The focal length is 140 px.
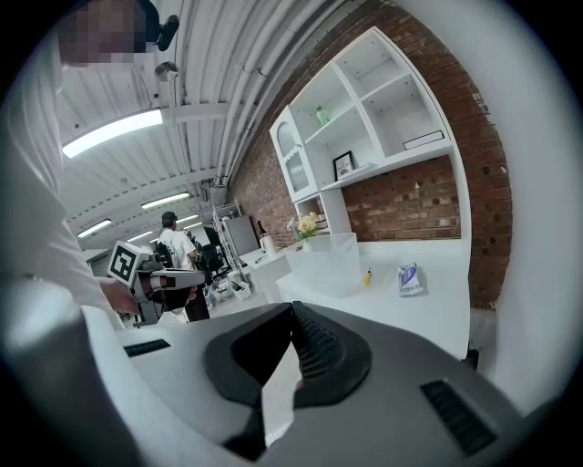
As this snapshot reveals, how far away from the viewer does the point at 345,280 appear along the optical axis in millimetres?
579

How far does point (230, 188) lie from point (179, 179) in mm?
1484

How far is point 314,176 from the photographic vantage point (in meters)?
0.813

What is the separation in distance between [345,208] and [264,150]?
148.3cm

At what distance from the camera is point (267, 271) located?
156.7cm

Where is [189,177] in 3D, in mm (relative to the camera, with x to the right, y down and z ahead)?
(-2472, -1409, 2709)

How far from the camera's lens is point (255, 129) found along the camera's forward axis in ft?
5.660

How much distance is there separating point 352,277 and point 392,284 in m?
0.185

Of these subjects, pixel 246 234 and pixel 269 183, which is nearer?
pixel 269 183

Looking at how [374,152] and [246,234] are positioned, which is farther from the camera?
[246,234]

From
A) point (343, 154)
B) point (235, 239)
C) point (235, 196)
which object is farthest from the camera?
point (235, 196)

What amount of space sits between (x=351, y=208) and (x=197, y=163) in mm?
3290

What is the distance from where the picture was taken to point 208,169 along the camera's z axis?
9.661ft

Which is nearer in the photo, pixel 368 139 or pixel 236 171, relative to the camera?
pixel 368 139

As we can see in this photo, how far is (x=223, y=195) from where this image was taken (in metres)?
4.145

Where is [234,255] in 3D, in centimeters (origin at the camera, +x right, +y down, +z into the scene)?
(-124.2, 42.4, 283.2)

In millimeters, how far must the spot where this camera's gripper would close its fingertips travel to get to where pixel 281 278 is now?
919

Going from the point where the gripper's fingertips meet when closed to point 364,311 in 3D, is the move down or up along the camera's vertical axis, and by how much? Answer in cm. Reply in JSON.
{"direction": "down", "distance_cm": 23.5}

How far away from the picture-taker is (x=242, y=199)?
3.131 m

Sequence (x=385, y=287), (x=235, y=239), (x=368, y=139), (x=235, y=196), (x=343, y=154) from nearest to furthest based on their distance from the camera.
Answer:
(x=385, y=287)
(x=368, y=139)
(x=343, y=154)
(x=235, y=239)
(x=235, y=196)

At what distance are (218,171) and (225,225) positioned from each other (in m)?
1.183

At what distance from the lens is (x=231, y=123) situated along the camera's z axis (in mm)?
1378

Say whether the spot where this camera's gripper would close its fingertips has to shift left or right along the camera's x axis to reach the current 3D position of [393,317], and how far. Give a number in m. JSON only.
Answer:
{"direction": "right", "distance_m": 0.350}

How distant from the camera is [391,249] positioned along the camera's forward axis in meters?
0.781

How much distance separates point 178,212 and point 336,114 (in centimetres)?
489.2

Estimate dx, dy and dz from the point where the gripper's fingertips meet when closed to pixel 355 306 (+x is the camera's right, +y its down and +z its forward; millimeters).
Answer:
(266, 231, 392)

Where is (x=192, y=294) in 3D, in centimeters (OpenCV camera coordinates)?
(-21.6, 12.6, 24.8)
